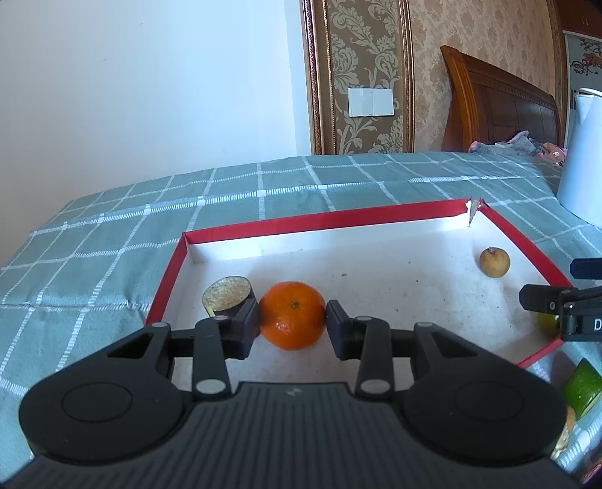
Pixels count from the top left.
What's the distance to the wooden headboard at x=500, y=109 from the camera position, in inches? about 37.5 in
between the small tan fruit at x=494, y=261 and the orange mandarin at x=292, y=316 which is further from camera the small tan fruit
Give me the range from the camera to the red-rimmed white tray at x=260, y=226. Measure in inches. about 10.2 in
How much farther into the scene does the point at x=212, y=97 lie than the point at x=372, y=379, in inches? about 23.8 in
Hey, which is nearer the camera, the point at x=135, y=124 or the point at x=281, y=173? the point at x=281, y=173
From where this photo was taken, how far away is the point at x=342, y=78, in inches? about 27.2 in
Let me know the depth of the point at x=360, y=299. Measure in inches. about 8.2 in
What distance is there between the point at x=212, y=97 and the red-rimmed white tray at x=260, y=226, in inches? about 23.0 in
